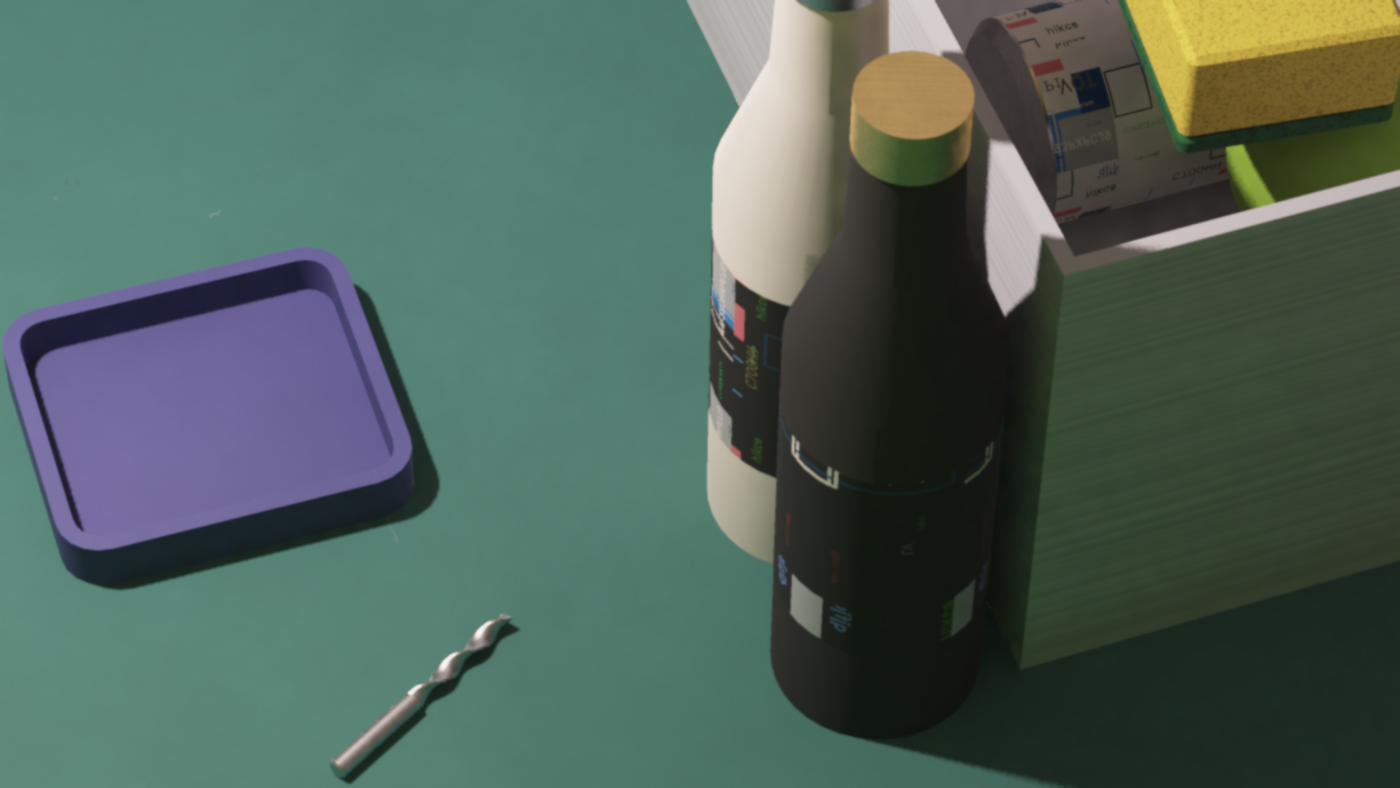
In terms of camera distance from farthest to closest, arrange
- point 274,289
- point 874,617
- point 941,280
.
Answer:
1. point 274,289
2. point 874,617
3. point 941,280

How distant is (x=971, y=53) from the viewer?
1371 mm

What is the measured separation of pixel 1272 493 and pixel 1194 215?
0.509ft

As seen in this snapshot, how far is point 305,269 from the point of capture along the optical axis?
135.4 centimetres

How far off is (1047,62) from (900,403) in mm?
217

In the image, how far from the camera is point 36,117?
1410mm

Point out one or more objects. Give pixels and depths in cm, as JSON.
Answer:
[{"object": "tray", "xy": [207, 415], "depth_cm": 132.9}]

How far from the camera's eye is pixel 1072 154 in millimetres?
1336

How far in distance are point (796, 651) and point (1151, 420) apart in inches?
4.78

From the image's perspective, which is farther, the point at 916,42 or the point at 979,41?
the point at 979,41

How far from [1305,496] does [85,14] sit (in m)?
0.436

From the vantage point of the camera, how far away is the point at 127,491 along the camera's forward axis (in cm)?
131.1

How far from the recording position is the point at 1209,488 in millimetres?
1241

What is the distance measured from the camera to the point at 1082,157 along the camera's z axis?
133.8 cm

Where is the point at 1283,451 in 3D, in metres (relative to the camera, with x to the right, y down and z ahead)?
(0.162, 0.016, 1.240)

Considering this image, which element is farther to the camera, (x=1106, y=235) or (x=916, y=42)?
(x=1106, y=235)

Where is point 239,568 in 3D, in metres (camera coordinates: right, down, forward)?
(-0.133, 0.051, 1.297)

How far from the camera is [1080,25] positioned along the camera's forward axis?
1.345 meters
